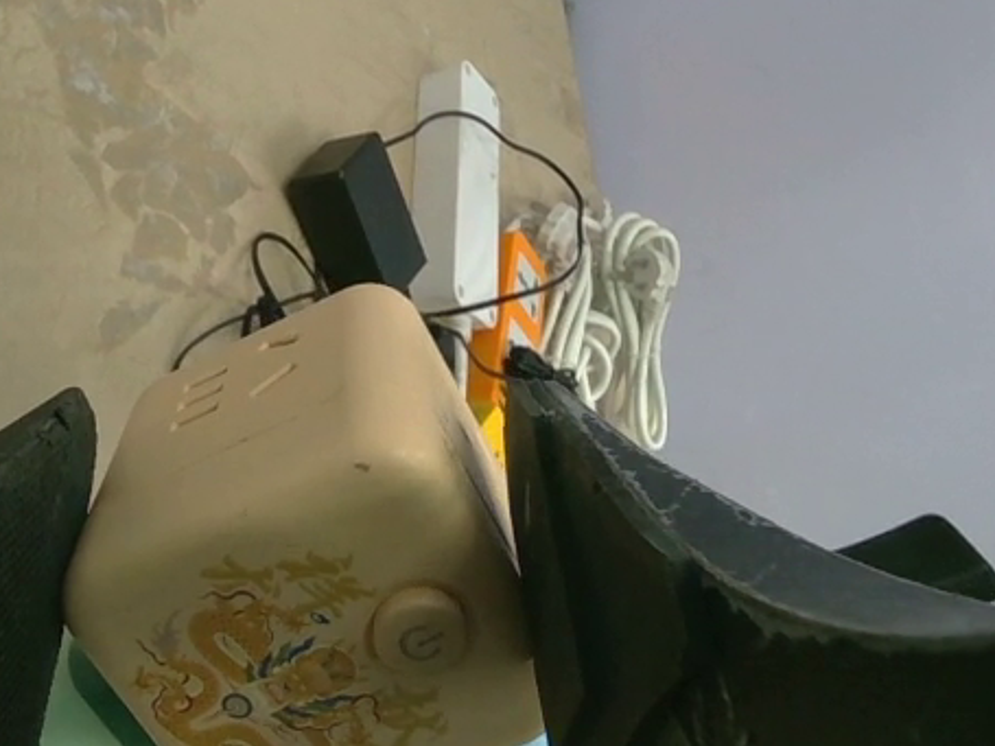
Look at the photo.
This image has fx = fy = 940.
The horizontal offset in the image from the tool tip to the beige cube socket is 0.1 cm to the left.
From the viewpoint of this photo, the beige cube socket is 12.0 cm away.
